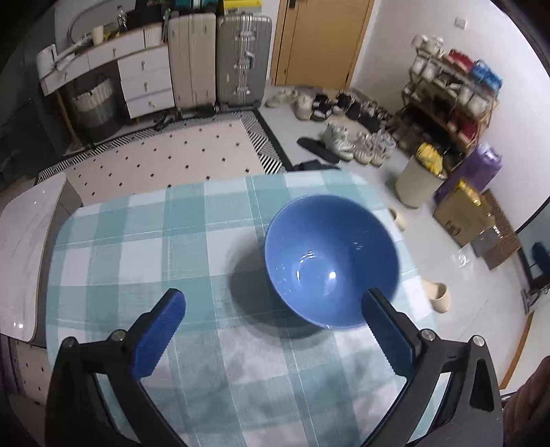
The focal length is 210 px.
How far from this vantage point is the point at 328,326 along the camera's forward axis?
0.180 meters

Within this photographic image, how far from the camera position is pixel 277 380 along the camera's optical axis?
21.5cm

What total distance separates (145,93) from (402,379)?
173.3 centimetres

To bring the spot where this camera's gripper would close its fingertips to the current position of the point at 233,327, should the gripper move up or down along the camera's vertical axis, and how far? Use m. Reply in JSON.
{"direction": "down", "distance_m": 0.093}

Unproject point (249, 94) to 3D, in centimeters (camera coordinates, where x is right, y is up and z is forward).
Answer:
(-17.0, 95.9, 128.2)

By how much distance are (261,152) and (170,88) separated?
2.646 ft

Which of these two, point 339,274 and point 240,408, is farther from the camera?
point 339,274

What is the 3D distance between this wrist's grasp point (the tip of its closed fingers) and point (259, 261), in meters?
0.172

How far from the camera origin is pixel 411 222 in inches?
38.92

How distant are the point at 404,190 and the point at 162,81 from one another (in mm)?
1636

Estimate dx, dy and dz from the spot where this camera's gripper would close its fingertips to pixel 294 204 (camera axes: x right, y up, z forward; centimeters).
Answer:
(2.5, 6.3, 12.1)

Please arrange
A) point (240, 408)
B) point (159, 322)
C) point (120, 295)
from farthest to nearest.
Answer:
1. point (120, 295)
2. point (240, 408)
3. point (159, 322)

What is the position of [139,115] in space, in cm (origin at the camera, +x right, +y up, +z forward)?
(-95.2, 80.4, 111.9)

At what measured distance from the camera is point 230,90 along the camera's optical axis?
48.05 inches

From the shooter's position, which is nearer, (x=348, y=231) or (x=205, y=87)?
(x=348, y=231)

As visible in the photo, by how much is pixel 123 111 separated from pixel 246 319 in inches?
67.12

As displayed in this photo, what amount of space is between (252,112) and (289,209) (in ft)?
4.570

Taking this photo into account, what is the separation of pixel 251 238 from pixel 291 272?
8.4cm

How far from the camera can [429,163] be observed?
31.84 inches

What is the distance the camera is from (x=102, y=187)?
0.868m

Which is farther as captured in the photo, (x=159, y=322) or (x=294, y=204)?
(x=294, y=204)

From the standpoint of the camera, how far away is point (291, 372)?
0.727 ft

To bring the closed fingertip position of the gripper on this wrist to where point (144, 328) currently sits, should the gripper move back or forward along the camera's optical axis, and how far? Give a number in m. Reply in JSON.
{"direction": "back", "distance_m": 0.061}

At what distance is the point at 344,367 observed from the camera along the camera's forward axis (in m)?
0.229

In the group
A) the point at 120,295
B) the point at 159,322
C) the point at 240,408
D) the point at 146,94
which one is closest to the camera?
the point at 159,322

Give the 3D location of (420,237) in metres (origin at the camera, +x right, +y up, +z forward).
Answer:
(0.803, -0.051, 0.944)

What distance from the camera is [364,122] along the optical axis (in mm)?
1456
